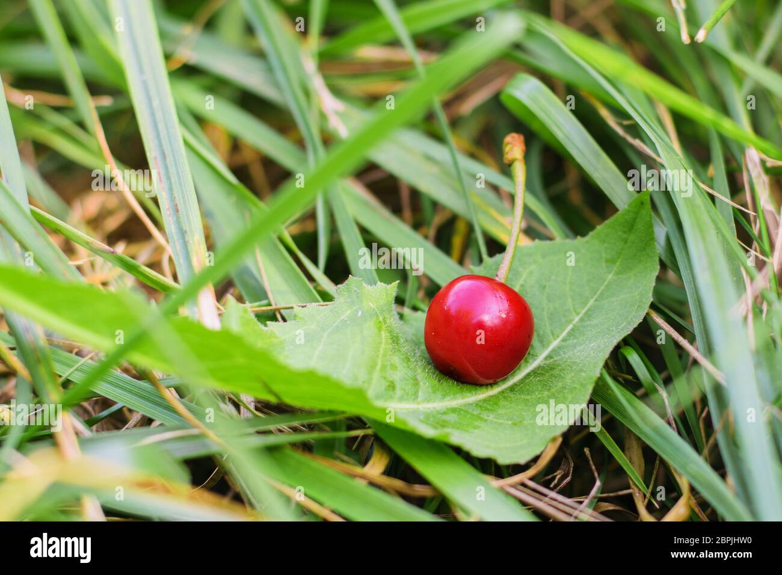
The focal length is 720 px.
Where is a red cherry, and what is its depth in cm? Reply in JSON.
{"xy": [477, 329], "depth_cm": 12.1}
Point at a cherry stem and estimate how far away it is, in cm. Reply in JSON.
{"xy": [519, 177], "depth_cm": 14.3}
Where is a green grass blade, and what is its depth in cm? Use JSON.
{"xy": [453, 476], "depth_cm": 11.7}
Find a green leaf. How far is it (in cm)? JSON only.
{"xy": [539, 379], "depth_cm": 12.8}
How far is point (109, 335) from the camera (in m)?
0.11
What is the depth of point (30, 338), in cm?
12.4
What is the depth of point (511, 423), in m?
0.12
